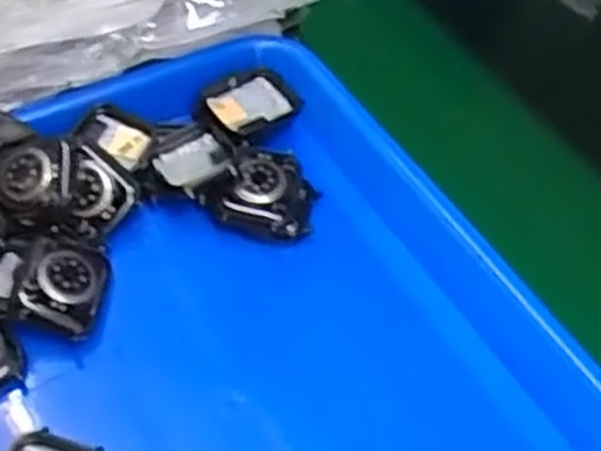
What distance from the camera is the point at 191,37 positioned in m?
0.435

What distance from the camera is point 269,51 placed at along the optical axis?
0.465 m

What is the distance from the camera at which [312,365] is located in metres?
0.419

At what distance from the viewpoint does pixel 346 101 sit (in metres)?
0.438

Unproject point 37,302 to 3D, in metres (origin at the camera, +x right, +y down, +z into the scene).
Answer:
(-0.104, 0.030, 0.366)

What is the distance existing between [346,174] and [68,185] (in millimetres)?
127

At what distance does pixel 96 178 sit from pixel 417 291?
0.149 meters

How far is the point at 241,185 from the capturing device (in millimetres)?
416

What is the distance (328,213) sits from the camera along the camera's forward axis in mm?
428

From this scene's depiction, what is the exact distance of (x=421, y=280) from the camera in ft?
1.348

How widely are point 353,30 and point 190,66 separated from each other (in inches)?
34.18

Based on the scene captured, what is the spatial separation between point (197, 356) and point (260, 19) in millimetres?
168

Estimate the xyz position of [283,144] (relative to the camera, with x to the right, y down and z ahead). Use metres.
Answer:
(-0.008, -0.040, 0.445)

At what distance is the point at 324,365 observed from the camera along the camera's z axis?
0.418 meters

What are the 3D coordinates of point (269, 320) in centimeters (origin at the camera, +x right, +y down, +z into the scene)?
(-1.4, 4.1, 42.1)

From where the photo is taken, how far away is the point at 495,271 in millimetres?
400
